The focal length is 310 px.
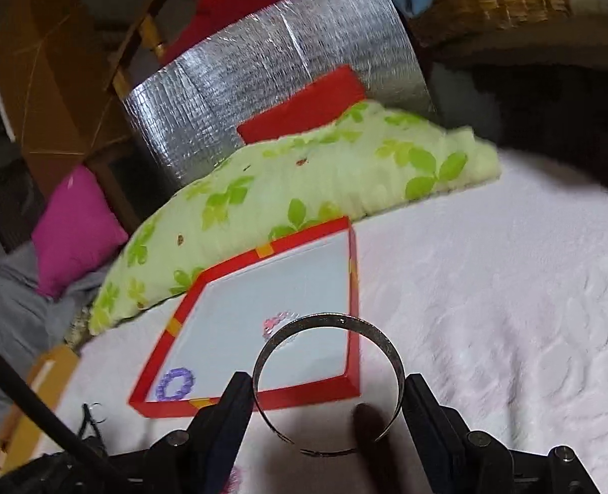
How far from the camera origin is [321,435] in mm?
194

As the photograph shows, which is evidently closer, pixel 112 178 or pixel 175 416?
pixel 175 416

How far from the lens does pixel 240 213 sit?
1.645ft

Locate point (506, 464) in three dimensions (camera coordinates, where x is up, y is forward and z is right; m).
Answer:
(-0.053, 0.050, 0.051)

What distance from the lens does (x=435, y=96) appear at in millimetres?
836

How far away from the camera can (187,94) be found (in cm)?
94.3

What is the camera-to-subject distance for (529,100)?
69.4cm

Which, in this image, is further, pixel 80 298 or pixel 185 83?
pixel 185 83

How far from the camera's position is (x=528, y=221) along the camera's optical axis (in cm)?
30.0

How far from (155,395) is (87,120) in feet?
3.534

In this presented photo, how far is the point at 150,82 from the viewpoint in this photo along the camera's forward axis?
91.2cm

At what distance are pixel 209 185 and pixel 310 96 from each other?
0.468 metres

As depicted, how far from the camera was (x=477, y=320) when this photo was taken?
22.4 cm

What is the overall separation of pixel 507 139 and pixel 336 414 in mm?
1044

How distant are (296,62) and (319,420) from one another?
3.223 ft

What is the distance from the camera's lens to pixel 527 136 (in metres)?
0.756

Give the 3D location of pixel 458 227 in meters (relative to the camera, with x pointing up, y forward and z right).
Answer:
(0.030, 0.349, 0.189)

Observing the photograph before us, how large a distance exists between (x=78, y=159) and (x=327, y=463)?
117.2cm

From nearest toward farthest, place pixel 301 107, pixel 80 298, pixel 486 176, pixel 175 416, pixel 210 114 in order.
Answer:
pixel 175 416
pixel 486 176
pixel 80 298
pixel 301 107
pixel 210 114

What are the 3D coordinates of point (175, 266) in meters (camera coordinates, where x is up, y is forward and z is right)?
(-0.029, 0.527, -0.234)

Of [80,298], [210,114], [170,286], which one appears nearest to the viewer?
[170,286]

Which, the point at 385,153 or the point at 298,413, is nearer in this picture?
the point at 298,413

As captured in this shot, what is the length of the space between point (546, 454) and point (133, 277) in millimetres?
674
